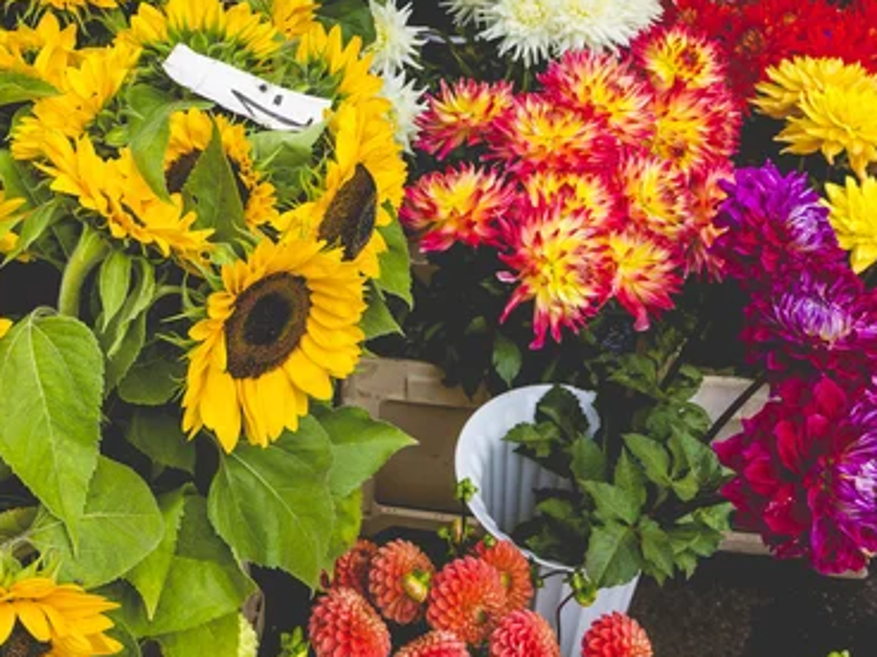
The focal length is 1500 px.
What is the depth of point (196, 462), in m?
1.024
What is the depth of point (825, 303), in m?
1.176
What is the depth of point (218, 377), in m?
0.906
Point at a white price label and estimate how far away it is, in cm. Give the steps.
Pixel: (244, 91)
Opposite edges: (165, 60), (320, 120)
Span in pixels = sqrt((320 - 165)^2 + (120 - 60)^2) = 166 px
Physical span ≈ 10.8 cm
Depth = focal length * physical span / span in pixels = 1500 * 10.8 / 166 = 97.6 cm
